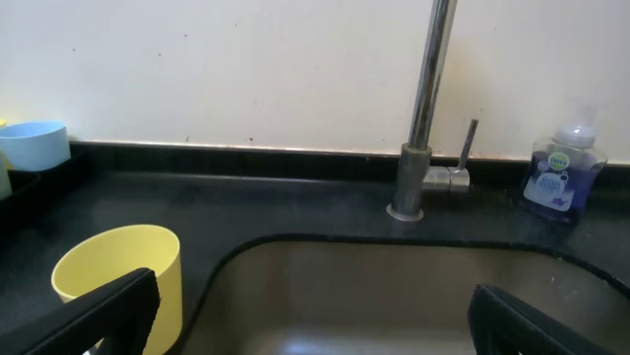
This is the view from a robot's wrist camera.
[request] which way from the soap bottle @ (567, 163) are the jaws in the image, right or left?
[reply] left
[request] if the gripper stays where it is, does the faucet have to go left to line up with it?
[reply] yes
